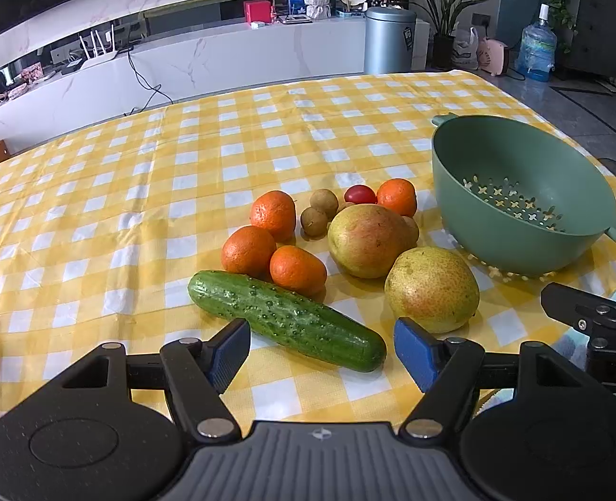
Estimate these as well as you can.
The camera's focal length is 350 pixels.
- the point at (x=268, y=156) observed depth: 433 mm.
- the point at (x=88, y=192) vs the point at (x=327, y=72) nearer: The point at (x=88, y=192).
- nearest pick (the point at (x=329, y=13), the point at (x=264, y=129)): The point at (x=264, y=129).
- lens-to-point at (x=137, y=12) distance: 1403 mm.
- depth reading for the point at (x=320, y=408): 218 mm.
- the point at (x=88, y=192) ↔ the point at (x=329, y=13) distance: 1746 mm.
